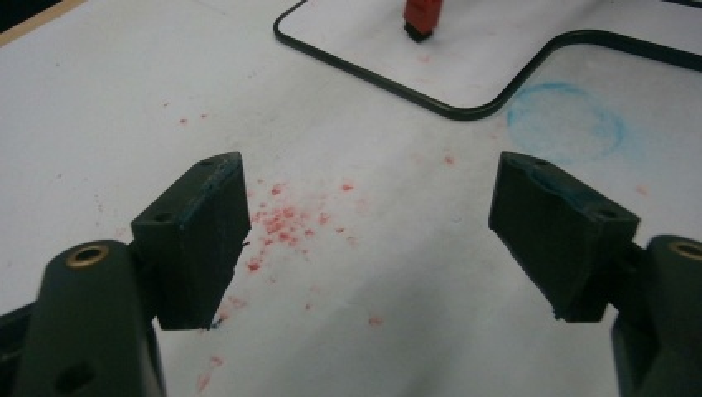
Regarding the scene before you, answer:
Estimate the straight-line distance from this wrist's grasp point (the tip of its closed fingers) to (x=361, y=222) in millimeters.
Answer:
40

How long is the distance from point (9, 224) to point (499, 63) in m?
0.26

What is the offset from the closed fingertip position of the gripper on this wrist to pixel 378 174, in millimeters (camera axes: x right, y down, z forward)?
(7, -6, 49)

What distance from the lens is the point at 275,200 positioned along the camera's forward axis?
15.9cm

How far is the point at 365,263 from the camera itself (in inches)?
5.32

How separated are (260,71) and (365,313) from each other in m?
0.16

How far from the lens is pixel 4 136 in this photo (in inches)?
8.80

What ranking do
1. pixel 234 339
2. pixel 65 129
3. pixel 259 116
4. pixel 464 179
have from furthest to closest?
pixel 65 129 → pixel 259 116 → pixel 464 179 → pixel 234 339

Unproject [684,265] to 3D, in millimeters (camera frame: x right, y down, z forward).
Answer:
(59, 12, 63)

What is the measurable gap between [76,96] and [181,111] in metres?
0.09

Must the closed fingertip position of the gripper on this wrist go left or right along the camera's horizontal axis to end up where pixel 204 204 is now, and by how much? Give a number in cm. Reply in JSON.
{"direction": "left", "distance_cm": 3.9}

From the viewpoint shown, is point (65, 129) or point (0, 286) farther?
point (65, 129)

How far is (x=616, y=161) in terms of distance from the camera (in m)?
0.14

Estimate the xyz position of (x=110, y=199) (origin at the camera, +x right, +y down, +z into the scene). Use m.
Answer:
(-0.120, 0.000, 0.177)

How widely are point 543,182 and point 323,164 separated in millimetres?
101

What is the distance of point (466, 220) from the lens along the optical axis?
0.452ft

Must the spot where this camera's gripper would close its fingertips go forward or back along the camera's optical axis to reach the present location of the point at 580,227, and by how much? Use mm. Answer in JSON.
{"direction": "back", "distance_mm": 35}

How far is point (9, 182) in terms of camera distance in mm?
198

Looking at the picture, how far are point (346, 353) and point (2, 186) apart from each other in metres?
0.21

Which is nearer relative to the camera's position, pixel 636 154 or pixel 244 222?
pixel 244 222

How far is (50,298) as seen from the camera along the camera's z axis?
6.3cm

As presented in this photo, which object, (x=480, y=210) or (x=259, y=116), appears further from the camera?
(x=259, y=116)

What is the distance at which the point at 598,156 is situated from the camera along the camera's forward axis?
5.65 inches

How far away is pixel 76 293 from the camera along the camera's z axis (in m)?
0.06

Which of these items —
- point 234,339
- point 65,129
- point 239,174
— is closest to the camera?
point 239,174

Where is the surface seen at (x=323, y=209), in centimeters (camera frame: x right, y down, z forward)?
(-1.2, 0.4, 15.2)

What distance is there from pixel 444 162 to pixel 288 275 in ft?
0.26
